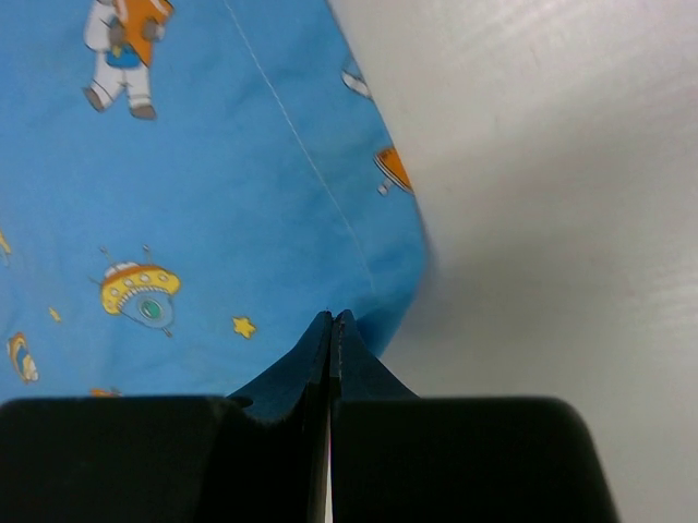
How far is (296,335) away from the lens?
7.15 inches

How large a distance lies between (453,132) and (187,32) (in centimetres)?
9.8

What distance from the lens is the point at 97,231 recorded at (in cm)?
20.6

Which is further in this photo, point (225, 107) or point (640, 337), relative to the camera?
point (225, 107)

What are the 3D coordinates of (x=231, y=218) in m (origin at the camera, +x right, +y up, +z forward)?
(-0.047, 0.018, 0.171)

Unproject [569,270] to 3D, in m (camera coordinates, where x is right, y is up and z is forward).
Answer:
(0.066, -0.002, 0.130)

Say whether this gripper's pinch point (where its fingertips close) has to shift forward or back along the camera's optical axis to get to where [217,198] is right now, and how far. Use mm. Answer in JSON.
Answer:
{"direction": "forward", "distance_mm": 21}

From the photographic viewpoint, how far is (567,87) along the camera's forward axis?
0.112 m

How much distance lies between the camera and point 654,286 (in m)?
0.122

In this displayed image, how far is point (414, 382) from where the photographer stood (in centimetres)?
17.2

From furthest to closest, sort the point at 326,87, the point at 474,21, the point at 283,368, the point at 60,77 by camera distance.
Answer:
the point at 60,77 > the point at 326,87 > the point at 474,21 > the point at 283,368

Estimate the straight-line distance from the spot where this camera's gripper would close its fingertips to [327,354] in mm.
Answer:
45

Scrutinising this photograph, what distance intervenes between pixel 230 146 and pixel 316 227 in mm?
44

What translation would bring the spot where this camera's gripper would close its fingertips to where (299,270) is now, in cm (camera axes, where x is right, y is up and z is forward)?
(-1.5, 1.7, 1.9)

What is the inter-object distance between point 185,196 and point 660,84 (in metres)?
0.161

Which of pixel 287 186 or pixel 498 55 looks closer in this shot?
pixel 498 55

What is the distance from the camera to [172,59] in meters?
0.153

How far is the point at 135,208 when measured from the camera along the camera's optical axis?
0.189 meters

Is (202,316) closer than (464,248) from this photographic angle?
No

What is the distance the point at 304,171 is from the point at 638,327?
0.117m

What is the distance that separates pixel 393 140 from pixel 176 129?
86 millimetres

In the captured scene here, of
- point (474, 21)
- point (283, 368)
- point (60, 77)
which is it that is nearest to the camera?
point (283, 368)

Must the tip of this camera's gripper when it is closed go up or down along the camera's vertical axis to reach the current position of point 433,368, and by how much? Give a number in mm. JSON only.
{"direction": "down", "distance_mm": 21}

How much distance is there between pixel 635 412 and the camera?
139mm

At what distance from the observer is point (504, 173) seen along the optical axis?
0.127 metres

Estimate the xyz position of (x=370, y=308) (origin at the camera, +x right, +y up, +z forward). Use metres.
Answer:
(0.007, -0.017, 0.162)

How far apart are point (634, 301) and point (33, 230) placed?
0.900 ft
